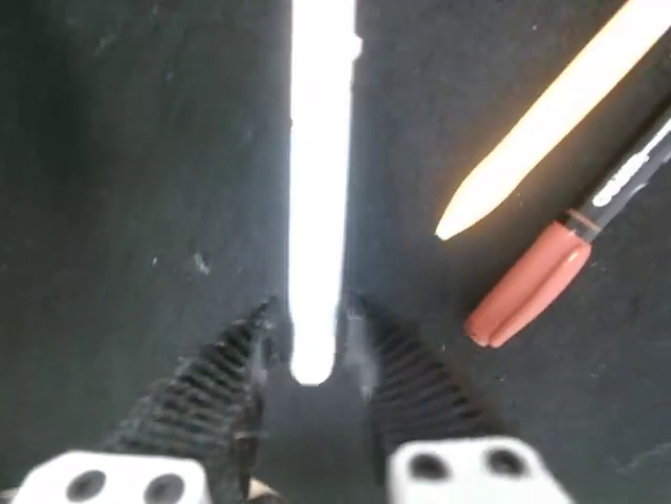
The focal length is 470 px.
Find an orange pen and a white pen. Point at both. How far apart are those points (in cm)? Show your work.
Orange pen: at (556, 127), depth ≈ 12.2 cm
White pen: at (318, 200), depth ≈ 11.8 cm
Offset in the image plane ≈ 6.4 cm
Depth offset = 12.2 − 11.8 = 0.4 cm
Distance = √(offset in the image plane² + depth offset²) = √(6.4² + 0.4²) = 6.4 cm
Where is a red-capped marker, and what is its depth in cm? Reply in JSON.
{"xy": [529, 288], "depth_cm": 13.5}
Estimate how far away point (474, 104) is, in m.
0.124
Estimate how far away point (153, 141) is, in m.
0.127
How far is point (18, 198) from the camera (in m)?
0.133
